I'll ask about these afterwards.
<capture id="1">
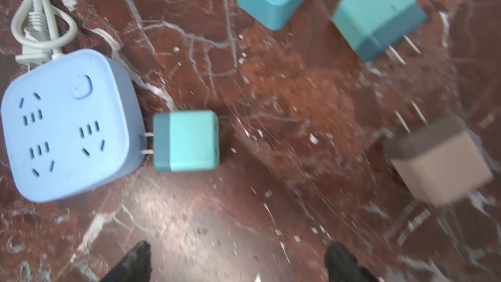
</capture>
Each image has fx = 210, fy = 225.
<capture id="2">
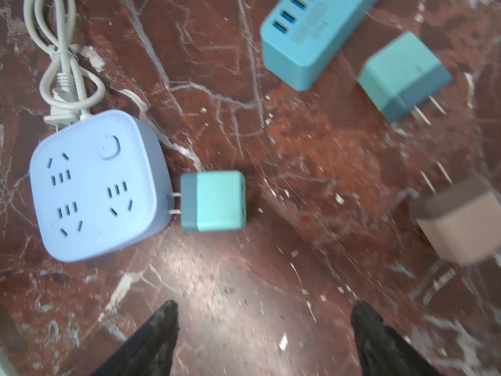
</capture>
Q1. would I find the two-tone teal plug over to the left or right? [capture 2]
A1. right

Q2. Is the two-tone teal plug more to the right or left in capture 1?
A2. right

